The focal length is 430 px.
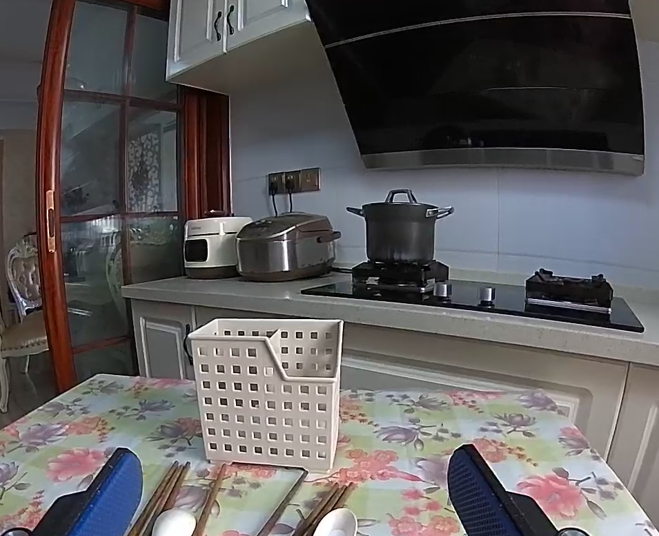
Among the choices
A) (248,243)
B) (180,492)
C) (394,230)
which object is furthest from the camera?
(248,243)

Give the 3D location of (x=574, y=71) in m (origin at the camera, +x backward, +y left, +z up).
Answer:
(-0.905, -0.644, 0.543)

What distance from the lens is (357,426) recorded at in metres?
0.53

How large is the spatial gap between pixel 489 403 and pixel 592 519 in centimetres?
29.6

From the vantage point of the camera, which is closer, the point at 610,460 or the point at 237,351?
the point at 237,351

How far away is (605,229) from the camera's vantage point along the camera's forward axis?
108.8 centimetres

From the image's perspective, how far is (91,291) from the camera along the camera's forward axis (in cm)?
148.1

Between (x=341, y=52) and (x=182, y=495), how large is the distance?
123.7 cm

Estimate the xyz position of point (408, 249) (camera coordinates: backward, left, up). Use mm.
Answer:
(-1090, -202, 52)

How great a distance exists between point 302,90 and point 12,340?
2.24 meters

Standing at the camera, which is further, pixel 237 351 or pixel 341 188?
pixel 341 188

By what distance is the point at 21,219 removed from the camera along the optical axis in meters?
4.06

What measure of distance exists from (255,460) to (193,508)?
0.09 meters

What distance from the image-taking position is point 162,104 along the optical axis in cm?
171.4

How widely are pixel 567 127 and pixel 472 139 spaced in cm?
29.3

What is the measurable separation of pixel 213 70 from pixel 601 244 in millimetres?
1496

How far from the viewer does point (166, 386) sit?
66.2 cm

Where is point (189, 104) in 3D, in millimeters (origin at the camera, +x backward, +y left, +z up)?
(-1795, 619, 773)

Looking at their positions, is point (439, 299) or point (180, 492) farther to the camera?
point (439, 299)

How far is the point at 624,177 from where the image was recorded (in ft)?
3.41

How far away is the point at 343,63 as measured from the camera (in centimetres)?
122.1

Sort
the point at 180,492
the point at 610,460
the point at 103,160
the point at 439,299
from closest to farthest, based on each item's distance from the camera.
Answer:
the point at 180,492
the point at 610,460
the point at 439,299
the point at 103,160

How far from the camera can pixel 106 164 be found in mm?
1516
